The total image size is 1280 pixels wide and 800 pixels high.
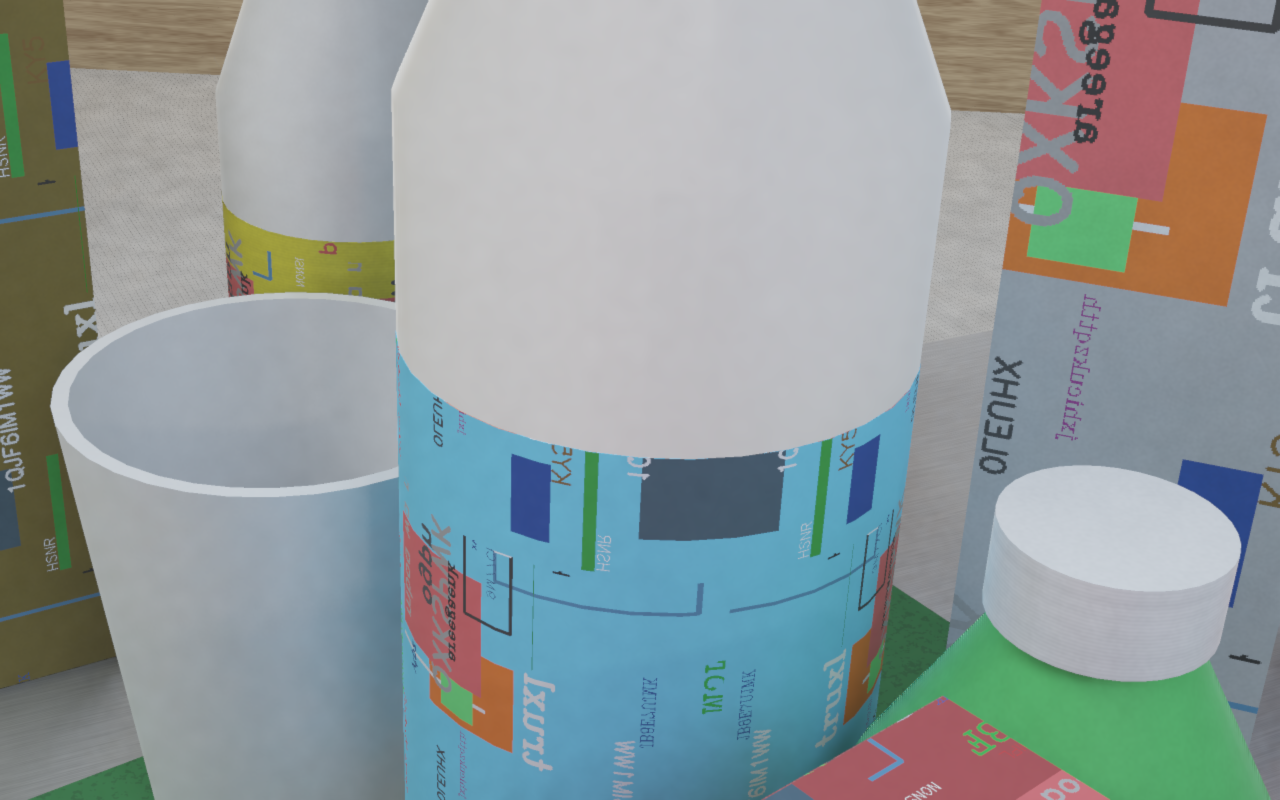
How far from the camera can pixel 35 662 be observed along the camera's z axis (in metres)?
0.43

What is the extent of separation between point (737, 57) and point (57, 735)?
0.27m

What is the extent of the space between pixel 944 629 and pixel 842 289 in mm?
254

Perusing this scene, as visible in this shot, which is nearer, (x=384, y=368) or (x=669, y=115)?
(x=669, y=115)

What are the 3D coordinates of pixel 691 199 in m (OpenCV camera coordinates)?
(0.006, -0.024, 0.215)

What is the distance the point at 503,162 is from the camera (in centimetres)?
22.0

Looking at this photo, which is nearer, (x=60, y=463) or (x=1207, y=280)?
(x=1207, y=280)

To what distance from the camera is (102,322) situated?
2.29 meters

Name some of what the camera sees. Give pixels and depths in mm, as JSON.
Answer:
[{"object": "cup", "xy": [248, 575], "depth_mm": 315}]

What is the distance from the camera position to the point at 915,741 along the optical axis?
7.89 inches

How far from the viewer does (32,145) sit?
376 millimetres

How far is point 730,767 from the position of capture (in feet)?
0.84

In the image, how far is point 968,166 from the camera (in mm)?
2943

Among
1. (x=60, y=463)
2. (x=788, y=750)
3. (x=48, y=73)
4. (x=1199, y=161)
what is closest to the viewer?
(x=788, y=750)

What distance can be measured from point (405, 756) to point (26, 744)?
156mm

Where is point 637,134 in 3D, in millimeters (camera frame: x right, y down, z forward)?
(0, -31, 214)

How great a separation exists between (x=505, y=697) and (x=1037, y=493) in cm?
7.9

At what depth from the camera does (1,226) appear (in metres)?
0.38
